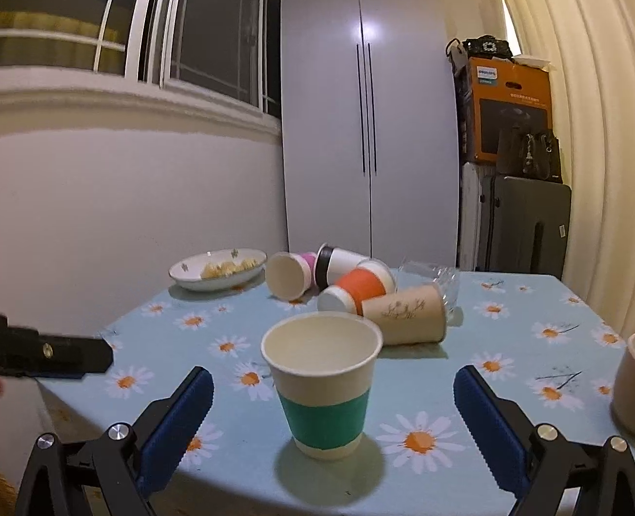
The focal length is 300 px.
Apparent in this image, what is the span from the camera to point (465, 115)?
131.2cm

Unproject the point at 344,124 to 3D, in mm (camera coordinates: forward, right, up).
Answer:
(1568, 141, 755)

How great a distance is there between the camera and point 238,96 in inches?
51.78

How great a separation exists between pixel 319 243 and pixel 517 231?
1108 millimetres

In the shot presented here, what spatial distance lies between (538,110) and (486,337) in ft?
4.436

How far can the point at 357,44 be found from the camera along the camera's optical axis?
1.409 m

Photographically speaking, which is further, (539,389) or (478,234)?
(478,234)

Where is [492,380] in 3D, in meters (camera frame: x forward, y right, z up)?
(0.241, 0.173, -0.118)

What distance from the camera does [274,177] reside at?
1.692 m

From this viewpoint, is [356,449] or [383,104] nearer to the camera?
[356,449]

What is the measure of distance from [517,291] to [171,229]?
97.0 cm

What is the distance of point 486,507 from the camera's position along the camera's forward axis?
0.381ft

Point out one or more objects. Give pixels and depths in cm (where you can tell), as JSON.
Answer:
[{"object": "clear glass", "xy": [432, 278]}, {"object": "teal band", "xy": [325, 424]}, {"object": "daisy cloth", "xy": [506, 334], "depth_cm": 31.7}]

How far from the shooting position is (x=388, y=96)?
146.0 cm

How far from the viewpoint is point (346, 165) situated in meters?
1.629

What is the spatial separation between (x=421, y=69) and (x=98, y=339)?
1.797 metres

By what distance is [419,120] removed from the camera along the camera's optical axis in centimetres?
145.5

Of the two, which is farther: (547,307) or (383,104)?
(383,104)
